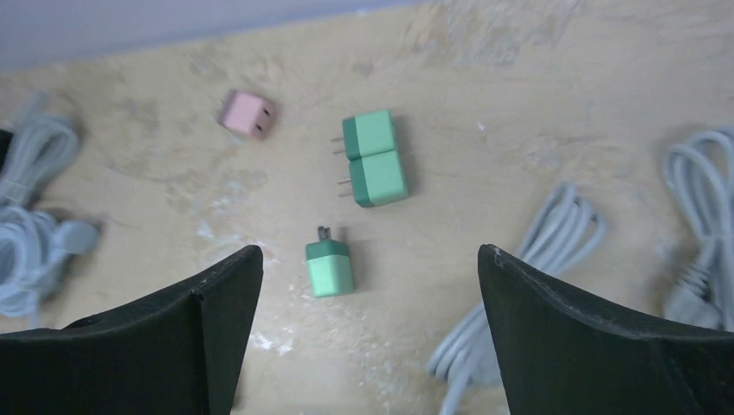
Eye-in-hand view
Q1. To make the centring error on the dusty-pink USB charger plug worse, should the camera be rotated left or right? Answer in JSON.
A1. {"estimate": "right"}

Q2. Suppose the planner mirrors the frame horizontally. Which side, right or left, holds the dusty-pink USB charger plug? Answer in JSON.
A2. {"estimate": "right"}

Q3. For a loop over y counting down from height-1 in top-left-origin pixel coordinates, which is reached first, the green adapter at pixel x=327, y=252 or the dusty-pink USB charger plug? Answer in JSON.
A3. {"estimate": "the green adapter"}

